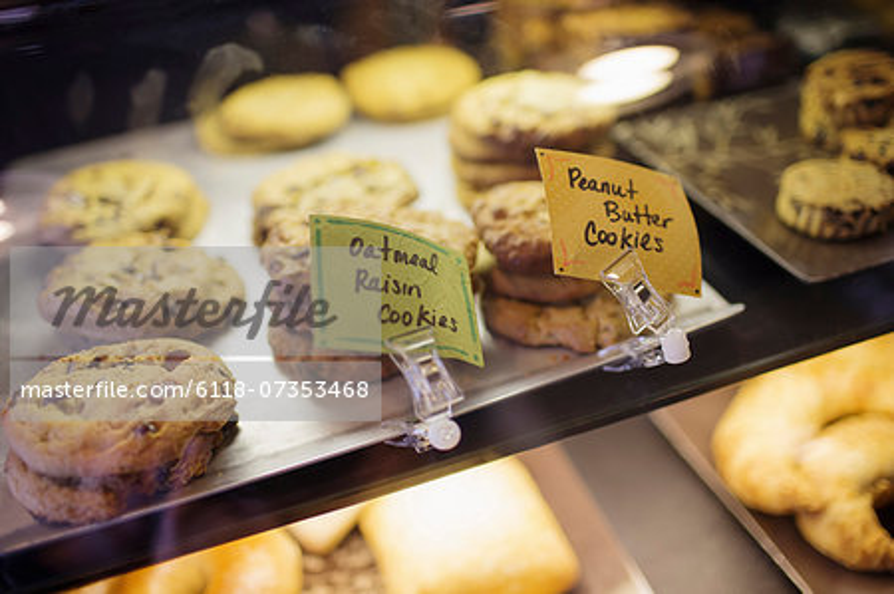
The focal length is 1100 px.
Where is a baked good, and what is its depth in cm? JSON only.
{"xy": [138, 293], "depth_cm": 49.6}
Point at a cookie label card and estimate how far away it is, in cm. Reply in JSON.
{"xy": [390, 289], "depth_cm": 43.5}
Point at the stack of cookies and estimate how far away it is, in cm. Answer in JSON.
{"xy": [298, 275], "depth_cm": 46.9}
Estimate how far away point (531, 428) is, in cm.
44.9
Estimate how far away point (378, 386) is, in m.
0.477
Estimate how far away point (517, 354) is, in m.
0.496
